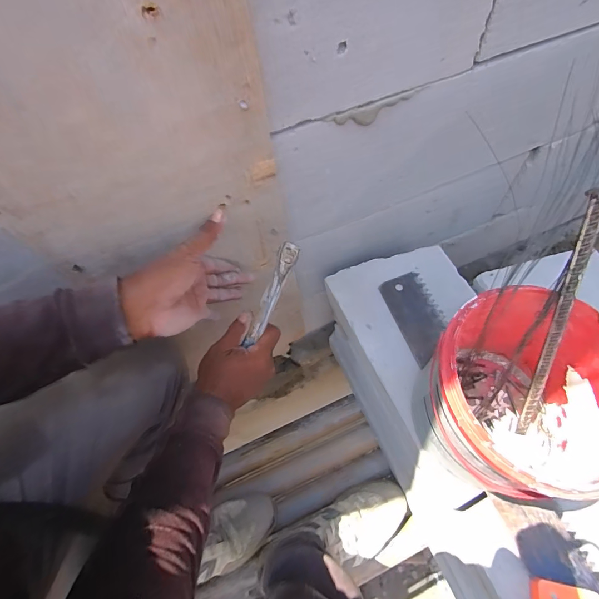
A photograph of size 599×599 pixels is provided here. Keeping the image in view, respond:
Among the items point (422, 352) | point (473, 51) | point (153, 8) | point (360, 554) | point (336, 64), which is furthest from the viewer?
point (360, 554)

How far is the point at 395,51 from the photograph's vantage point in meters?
0.32

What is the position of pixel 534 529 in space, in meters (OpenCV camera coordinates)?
(0.268, 0.260, 0.414)

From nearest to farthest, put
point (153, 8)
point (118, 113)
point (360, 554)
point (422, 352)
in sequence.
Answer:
point (153, 8) < point (118, 113) < point (422, 352) < point (360, 554)

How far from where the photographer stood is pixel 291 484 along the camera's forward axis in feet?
2.51

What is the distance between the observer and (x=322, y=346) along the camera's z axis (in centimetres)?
88.2

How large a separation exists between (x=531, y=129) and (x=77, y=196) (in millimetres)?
592

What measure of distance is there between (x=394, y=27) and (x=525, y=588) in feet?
1.90

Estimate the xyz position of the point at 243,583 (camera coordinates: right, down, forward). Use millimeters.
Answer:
(-92, 488, 687)

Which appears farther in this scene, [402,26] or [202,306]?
[202,306]

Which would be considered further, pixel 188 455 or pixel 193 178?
pixel 188 455

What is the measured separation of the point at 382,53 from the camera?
0.32 meters

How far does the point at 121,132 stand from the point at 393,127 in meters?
0.28

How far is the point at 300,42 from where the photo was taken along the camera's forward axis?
28.9cm

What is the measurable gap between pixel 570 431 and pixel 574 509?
8.7 cm

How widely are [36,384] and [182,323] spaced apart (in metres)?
0.13

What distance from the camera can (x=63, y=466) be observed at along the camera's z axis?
17.08 inches

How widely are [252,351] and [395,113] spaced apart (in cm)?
32.0

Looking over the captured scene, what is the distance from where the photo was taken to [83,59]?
244 mm

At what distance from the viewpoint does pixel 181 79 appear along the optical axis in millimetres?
276

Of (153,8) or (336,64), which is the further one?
(336,64)

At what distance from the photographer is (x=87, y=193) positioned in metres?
0.33

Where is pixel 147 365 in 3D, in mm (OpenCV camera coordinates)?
(-190, 80, 493)
